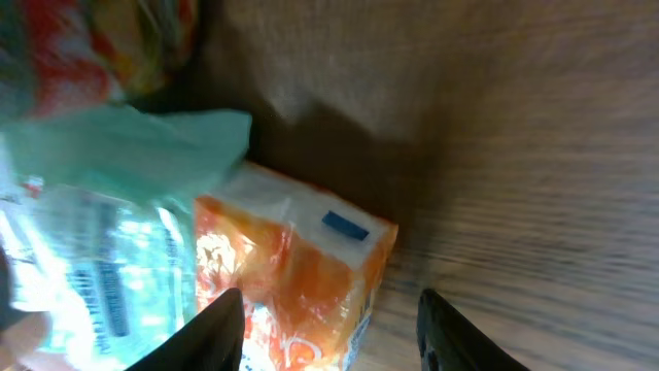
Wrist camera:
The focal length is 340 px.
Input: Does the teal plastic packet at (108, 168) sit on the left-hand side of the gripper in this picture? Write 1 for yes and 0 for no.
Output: 1
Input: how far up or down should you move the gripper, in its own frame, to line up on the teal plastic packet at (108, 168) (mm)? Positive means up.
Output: 36
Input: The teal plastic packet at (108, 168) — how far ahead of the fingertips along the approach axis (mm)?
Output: 16
